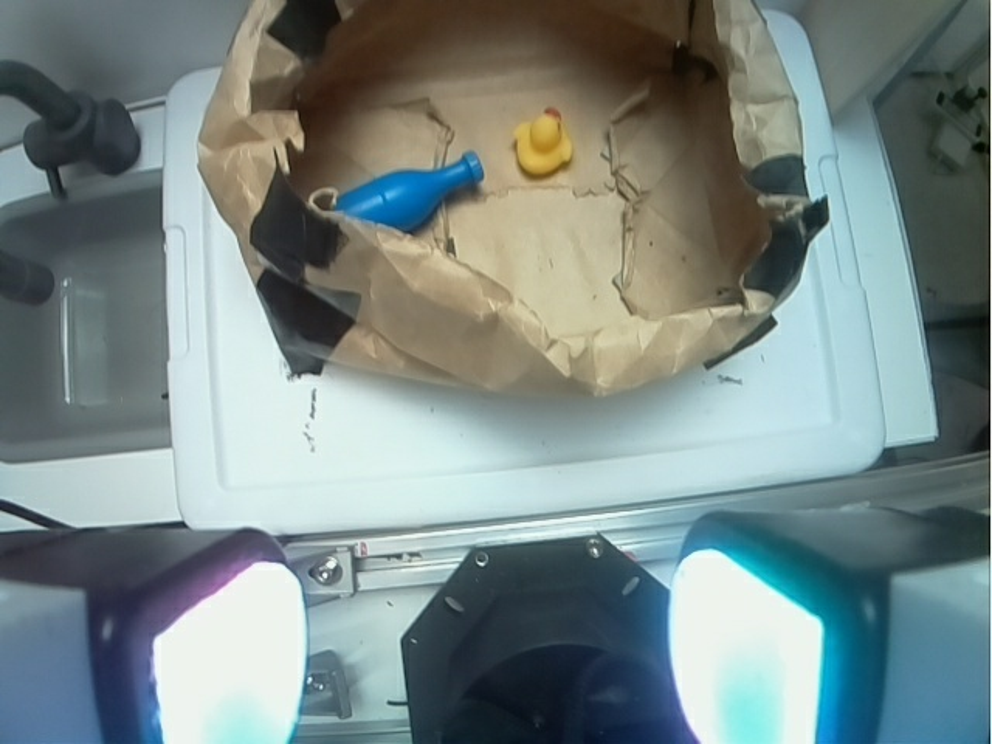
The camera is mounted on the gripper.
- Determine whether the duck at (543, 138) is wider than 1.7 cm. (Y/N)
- Y
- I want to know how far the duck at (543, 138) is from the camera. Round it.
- 28 cm
